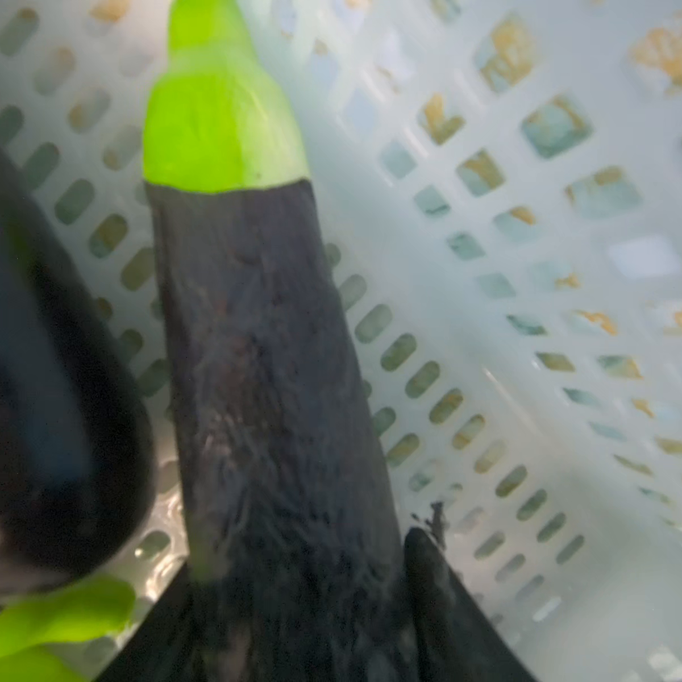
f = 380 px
The white basket at column 631, row 257 is at a depth of 6.4 cm.
The white basket at column 631, row 257 is positioned to the gripper's right.
